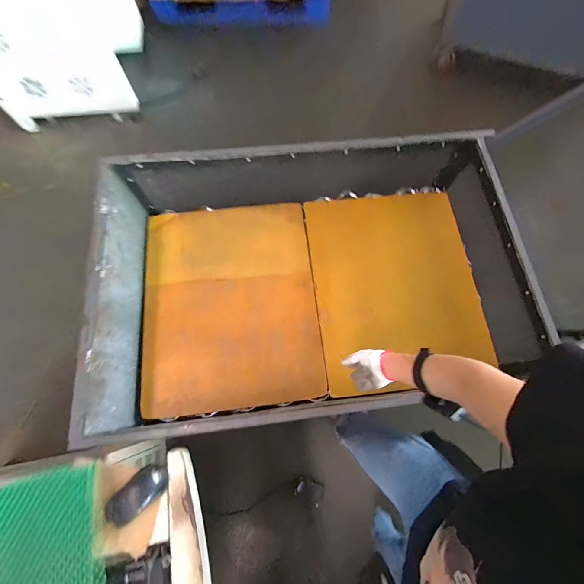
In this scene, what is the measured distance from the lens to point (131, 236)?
90.1cm

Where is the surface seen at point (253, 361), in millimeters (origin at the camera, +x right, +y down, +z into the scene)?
(-114, 208, 867)

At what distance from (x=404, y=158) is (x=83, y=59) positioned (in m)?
1.59

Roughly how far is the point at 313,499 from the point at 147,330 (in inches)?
34.66

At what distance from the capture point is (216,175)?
920 mm

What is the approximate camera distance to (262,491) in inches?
43.23

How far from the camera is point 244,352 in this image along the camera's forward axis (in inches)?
34.54

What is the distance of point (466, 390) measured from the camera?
0.38 metres

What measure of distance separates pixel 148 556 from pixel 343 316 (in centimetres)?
67.7

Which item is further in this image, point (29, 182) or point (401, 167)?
point (29, 182)

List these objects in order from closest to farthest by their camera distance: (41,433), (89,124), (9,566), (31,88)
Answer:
(9,566), (41,433), (31,88), (89,124)

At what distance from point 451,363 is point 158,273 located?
2.709 feet

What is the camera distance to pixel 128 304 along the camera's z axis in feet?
2.75

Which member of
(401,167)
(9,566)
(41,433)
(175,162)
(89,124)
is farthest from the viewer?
(89,124)

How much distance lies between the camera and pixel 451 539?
0.25 meters

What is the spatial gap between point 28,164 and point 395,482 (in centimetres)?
221.6

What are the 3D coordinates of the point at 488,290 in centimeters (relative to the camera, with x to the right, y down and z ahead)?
(59.1, -0.4, 86.4)

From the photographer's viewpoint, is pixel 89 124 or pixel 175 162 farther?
pixel 89 124

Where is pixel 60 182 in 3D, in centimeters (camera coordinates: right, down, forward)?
(-122.7, -58.1, 162.7)

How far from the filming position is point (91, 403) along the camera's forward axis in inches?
25.40

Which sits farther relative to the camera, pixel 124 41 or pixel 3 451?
pixel 124 41

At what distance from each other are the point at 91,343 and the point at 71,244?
1217 mm

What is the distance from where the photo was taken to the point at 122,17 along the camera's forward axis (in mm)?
1829
